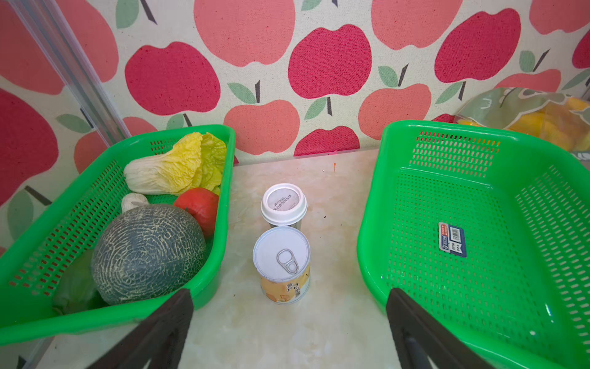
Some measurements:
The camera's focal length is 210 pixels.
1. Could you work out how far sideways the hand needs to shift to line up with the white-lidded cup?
left 13 millimeters
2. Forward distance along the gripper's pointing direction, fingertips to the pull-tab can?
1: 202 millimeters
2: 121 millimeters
2
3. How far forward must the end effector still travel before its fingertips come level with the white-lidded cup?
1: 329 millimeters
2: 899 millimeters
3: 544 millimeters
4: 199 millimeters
4
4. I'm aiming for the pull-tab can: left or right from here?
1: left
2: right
1
